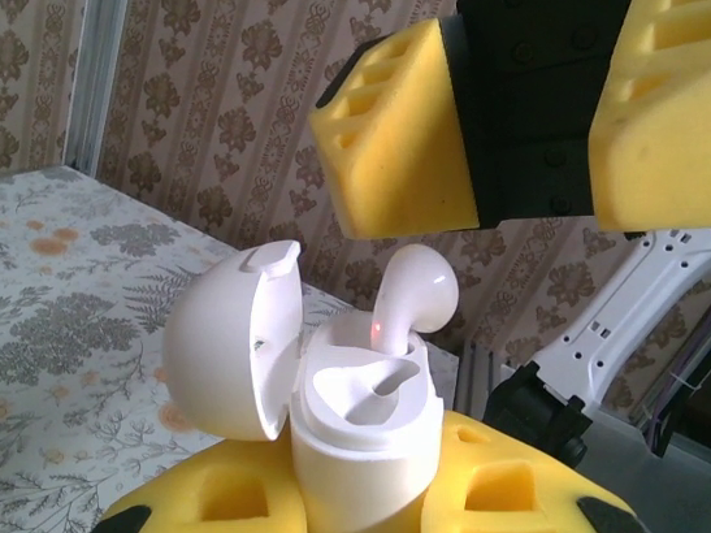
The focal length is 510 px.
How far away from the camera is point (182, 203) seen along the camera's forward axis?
34.25 inches

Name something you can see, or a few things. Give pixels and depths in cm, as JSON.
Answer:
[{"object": "charging case", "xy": [361, 428], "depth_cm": 6.2}]

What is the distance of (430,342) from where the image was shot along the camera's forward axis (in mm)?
830

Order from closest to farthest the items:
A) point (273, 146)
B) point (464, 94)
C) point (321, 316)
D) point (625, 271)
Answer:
point (464, 94)
point (625, 271)
point (321, 316)
point (273, 146)

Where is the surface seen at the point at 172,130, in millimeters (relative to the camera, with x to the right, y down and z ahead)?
(-304, -225, 831)

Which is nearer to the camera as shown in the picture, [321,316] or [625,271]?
[625,271]

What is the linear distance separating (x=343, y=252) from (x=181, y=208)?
0.299 metres

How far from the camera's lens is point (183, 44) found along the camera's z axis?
30.67 inches

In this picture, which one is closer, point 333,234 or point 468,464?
point 468,464

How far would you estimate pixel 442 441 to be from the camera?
0.076m

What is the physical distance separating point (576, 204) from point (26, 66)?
2.714ft

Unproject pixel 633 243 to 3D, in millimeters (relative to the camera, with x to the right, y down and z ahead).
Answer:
(389, -32, 705)

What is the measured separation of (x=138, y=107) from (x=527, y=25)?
2.734ft

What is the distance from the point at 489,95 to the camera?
0.151m

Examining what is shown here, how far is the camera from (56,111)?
2.636 feet

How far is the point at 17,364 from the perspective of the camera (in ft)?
1.465

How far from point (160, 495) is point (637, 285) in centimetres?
45.9

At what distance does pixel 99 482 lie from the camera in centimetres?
38.1
